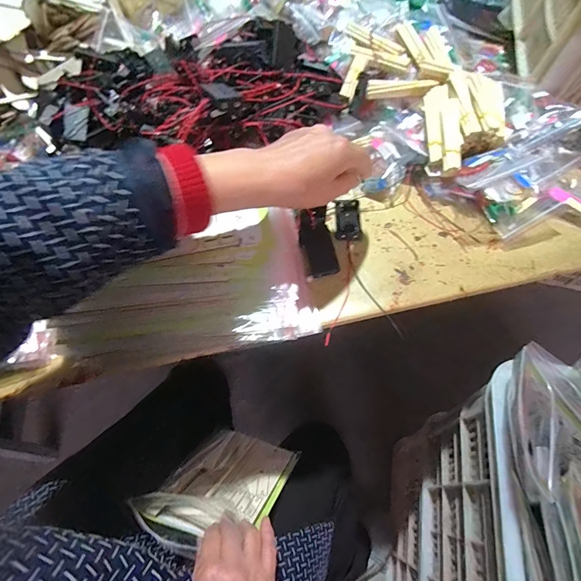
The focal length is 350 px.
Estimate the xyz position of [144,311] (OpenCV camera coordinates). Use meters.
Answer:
(-0.144, 0.021, 0.346)

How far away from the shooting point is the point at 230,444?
1.792 ft

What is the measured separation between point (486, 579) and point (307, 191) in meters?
0.483

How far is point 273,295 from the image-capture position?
1.139 ft

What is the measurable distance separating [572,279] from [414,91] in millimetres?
982

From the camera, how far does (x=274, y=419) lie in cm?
103.5

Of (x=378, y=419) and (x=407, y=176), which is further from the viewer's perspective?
(x=378, y=419)

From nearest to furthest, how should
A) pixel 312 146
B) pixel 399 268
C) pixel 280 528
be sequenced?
pixel 312 146 < pixel 399 268 < pixel 280 528

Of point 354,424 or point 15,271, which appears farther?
point 354,424

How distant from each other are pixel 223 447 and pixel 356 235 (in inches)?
14.71

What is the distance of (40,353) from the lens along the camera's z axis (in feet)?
1.196

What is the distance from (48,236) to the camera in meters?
0.228

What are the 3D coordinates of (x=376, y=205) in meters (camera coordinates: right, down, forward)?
(0.114, -0.113, 0.463)

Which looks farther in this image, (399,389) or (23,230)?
(399,389)

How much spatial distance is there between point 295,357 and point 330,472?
0.549 metres

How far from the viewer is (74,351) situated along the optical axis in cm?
35.4

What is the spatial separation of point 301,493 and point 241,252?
370 millimetres

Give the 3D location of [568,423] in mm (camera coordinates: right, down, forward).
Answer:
(296, 142, 373)

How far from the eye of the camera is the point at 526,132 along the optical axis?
1.433 ft

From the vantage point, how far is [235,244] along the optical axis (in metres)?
0.349

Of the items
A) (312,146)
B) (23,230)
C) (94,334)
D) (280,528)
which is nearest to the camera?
(23,230)

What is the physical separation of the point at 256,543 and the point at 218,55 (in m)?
0.595

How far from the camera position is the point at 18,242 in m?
0.217
